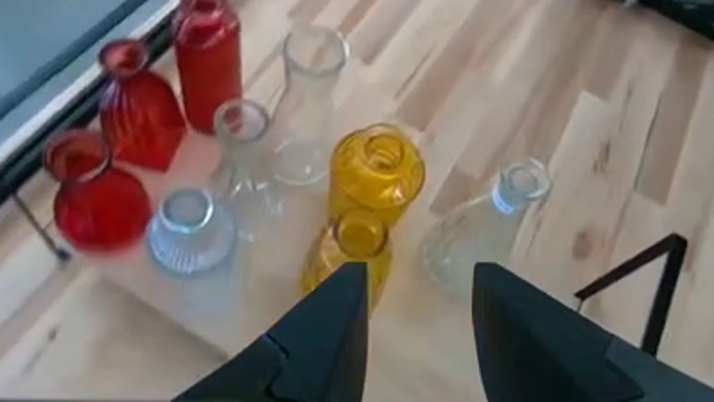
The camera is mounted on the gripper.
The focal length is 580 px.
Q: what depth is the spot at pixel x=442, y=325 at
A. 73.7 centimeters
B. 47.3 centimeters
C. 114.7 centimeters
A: B
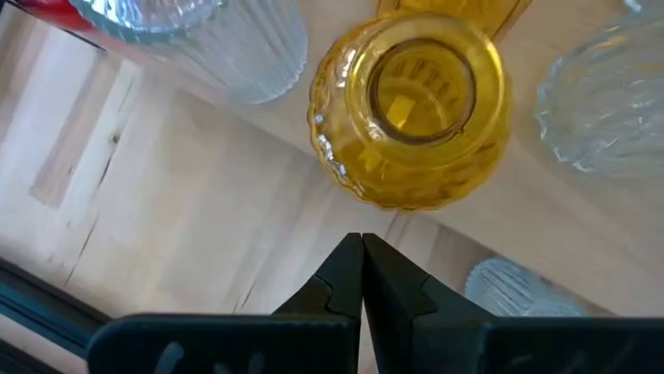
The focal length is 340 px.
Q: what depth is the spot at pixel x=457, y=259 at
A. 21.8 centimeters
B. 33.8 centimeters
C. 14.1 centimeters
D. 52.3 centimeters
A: A
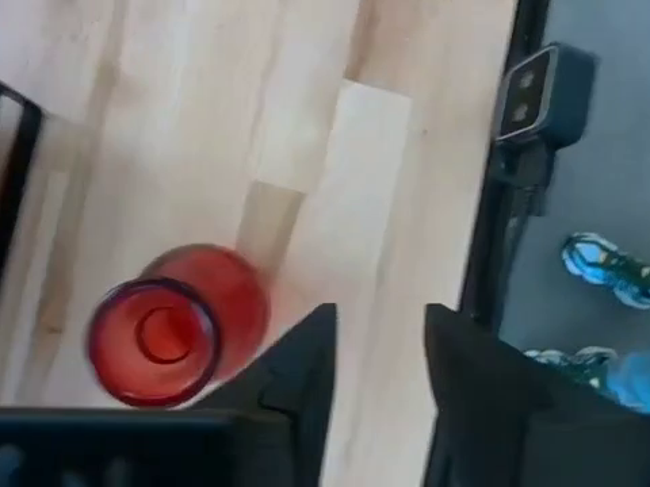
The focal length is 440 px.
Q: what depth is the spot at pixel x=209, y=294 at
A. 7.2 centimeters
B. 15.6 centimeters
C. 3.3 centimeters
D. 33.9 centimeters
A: B
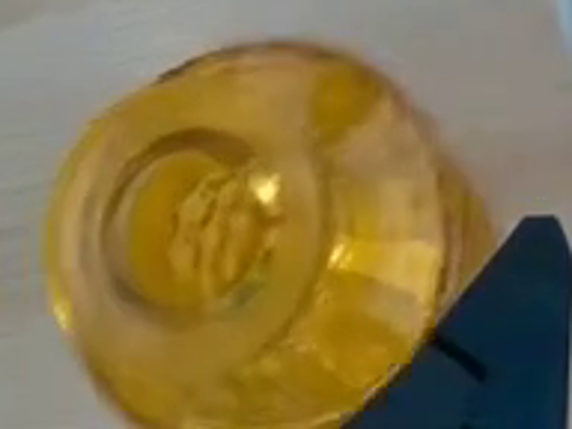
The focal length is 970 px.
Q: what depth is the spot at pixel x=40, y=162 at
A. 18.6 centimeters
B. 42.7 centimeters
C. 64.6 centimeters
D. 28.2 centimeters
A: D
